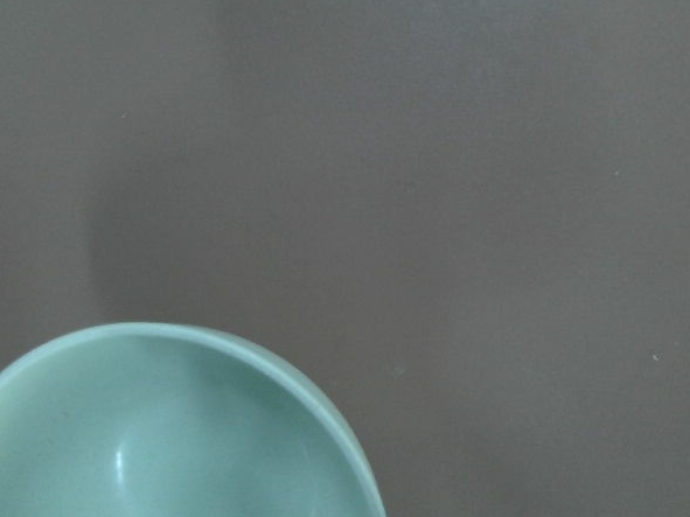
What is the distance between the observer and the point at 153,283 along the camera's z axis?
295 millimetres

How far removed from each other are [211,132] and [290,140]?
0.043 metres

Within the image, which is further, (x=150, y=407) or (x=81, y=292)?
(x=81, y=292)

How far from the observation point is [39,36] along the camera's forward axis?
296 mm

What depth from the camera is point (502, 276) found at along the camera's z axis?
27.0cm

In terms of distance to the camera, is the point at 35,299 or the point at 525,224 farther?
the point at 35,299

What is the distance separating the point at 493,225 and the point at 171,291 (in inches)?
6.85

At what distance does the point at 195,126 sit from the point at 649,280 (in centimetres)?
24.1

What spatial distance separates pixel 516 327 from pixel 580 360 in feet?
0.113

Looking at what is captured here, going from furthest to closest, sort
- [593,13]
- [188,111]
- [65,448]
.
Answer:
[188,111]
[593,13]
[65,448]

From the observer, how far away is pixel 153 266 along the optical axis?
294 mm

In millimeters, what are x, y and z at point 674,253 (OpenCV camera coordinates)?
(157, -2, 259)

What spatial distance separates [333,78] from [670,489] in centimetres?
26.4

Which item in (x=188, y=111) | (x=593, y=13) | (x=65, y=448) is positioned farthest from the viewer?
(x=188, y=111)

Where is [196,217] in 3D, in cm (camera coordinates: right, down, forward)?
(-8.0, -2.2, 28.9)

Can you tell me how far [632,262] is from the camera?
26.2cm

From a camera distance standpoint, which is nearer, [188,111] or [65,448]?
[65,448]

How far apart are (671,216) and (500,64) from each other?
109 mm

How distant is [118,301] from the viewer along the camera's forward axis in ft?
0.979

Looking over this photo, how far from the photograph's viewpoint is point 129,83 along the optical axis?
0.290m

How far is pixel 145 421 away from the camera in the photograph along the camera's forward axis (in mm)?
205

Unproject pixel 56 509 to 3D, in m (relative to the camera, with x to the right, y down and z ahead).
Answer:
(-0.105, 0.092, 0.194)

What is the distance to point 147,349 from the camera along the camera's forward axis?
0.662ft
